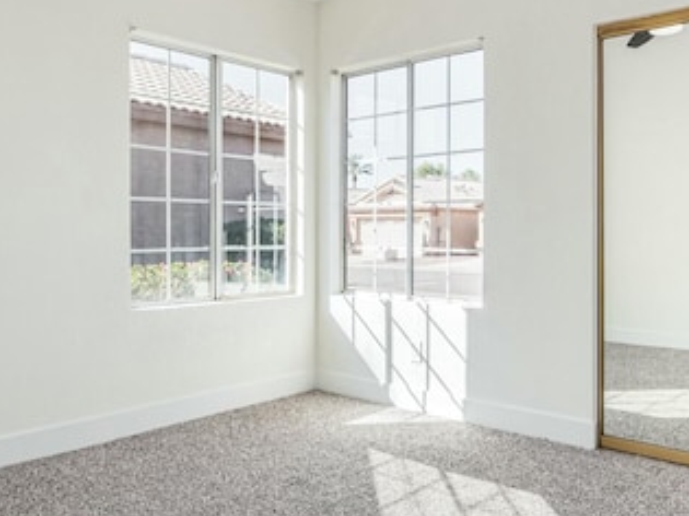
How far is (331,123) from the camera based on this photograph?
460 cm

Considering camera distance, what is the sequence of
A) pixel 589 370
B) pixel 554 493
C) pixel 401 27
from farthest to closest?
pixel 401 27
pixel 589 370
pixel 554 493

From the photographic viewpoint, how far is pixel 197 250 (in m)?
4.14

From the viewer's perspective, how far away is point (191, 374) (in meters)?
4.06

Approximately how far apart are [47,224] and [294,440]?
5.13ft

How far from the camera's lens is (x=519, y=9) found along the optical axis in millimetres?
3592

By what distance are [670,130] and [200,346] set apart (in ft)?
8.84

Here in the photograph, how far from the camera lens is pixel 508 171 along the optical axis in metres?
3.66

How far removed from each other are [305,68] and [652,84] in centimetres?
218

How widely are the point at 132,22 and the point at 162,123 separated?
54cm

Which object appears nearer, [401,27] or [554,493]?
[554,493]

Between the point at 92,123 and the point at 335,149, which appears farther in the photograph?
the point at 335,149

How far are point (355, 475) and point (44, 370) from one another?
1.53 meters

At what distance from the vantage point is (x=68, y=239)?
11.5 ft

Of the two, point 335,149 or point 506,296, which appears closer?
point 506,296

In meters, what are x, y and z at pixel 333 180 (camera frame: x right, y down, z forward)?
(-0.06, -0.50, 4.61)

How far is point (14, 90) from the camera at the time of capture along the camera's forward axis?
10.8 ft

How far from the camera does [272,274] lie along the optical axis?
4.57 metres

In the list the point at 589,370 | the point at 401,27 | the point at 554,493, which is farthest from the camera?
the point at 401,27

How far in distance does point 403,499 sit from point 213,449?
1094 millimetres

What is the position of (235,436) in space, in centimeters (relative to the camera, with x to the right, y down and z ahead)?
(-55, 90, 374)

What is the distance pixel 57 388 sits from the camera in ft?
11.6

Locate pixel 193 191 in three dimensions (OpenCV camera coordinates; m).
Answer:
(-0.84, -0.38, 4.10)
